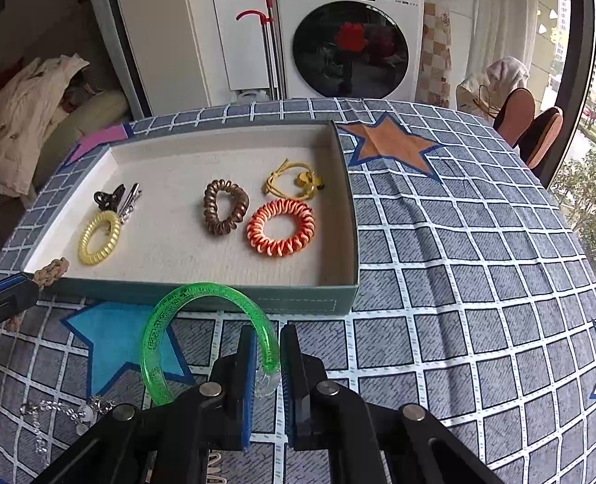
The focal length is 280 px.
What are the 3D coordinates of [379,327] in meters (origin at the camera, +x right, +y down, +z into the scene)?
(0.055, 0.055, 0.177)

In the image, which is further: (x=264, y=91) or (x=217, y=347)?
(x=264, y=91)

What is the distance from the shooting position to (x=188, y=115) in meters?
0.402

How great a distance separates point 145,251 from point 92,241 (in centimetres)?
7.5

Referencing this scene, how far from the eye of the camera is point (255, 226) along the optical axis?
21.8 centimetres

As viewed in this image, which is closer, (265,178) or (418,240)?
(418,240)

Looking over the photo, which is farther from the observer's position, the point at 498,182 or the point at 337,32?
the point at 337,32

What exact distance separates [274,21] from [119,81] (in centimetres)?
68.7

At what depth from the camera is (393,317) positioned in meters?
0.181

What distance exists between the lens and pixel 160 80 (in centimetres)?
85.6

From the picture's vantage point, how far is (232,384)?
2.95 inches

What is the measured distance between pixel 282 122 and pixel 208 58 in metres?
0.892

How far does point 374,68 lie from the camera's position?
103.7cm

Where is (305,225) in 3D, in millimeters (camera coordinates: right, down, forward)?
(6, -13, 218)

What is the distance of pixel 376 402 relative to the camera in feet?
0.475

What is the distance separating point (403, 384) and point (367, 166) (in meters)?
0.218

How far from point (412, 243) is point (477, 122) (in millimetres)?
360

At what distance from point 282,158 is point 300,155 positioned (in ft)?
0.067

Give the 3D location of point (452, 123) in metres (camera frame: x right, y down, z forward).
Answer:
(0.254, -0.194, 0.381)

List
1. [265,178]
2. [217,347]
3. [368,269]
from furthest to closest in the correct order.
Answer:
[265,178], [368,269], [217,347]

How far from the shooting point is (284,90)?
114.0 cm

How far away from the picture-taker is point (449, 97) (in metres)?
1.130

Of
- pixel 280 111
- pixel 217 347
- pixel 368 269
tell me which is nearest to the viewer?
pixel 217 347
